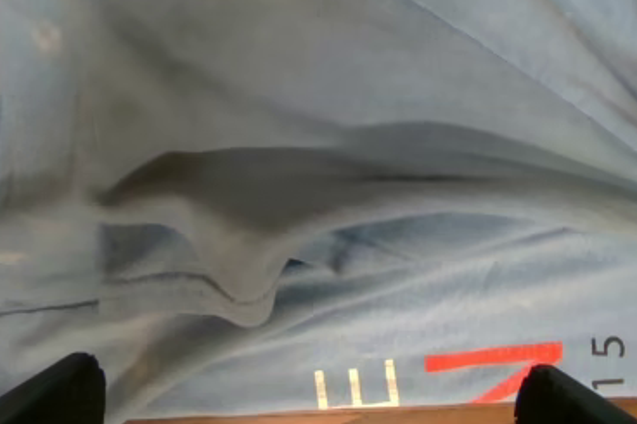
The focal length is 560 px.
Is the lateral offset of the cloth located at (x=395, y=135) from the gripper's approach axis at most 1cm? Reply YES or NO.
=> NO
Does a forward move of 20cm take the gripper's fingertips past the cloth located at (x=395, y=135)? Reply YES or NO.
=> YES
